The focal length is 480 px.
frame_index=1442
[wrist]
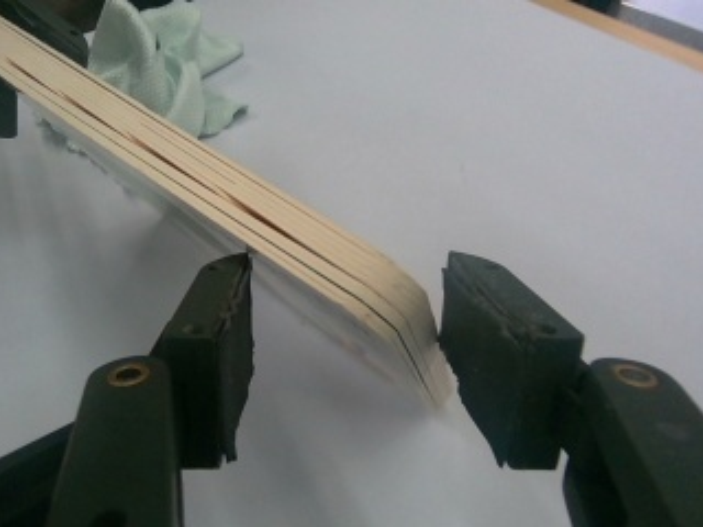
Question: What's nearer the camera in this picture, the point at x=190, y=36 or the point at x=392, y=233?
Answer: point at x=392, y=233

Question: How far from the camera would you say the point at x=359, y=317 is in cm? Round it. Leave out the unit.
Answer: 9

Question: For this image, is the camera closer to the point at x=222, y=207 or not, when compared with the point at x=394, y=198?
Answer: yes

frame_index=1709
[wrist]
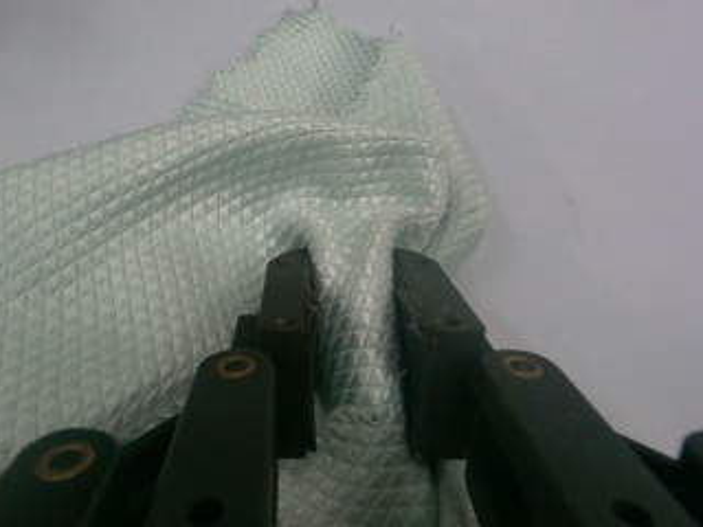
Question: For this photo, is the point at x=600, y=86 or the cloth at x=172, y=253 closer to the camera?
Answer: cloth at x=172, y=253

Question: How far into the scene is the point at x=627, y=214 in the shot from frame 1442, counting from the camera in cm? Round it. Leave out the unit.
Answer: 26

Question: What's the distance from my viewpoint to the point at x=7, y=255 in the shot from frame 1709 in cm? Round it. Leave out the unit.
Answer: 9

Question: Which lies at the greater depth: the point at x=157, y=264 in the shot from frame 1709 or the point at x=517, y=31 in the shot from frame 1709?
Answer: point at x=517, y=31 in the shot from frame 1709

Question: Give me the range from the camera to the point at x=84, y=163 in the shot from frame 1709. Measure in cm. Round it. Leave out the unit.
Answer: 9

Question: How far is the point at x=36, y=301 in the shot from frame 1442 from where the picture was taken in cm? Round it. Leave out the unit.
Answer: 22

